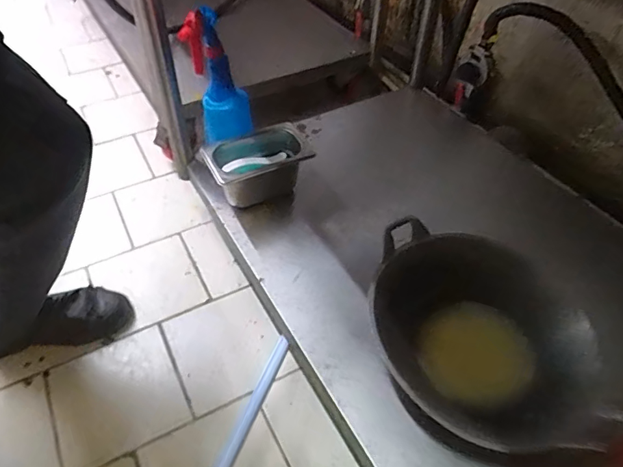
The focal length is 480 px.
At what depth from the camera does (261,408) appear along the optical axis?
31.48 inches

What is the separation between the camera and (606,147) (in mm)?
1130

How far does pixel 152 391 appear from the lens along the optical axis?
2.658 ft

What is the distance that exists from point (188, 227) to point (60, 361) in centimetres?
37.9

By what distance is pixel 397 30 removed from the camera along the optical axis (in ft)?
5.171

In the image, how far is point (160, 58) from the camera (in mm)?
808

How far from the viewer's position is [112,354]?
2.793 feet

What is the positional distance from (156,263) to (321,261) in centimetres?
40.3

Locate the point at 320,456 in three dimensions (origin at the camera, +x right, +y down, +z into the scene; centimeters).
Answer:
(1.4, 34.6, 75.1)

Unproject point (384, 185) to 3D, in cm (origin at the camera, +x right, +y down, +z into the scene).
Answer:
(17.4, -11.5, 114.8)

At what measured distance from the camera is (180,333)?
88.8cm

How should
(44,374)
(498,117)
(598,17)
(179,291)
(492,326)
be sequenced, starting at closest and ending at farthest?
1. (492,326)
2. (44,374)
3. (179,291)
4. (598,17)
5. (498,117)

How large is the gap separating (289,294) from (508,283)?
0.324m

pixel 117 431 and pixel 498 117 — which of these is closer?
pixel 117 431

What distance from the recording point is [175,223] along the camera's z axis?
1.087 meters

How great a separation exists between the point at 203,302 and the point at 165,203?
30.1cm

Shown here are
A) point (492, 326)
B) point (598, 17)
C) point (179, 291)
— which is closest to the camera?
point (492, 326)

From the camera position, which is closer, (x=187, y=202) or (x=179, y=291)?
(x=179, y=291)

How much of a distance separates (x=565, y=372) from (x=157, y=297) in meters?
0.714

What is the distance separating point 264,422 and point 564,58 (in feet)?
3.332

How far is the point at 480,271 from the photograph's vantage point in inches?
28.32

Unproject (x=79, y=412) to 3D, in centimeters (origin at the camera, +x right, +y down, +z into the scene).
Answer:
(-38.8, 29.9, 78.7)

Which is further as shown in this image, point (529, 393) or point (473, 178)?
point (473, 178)
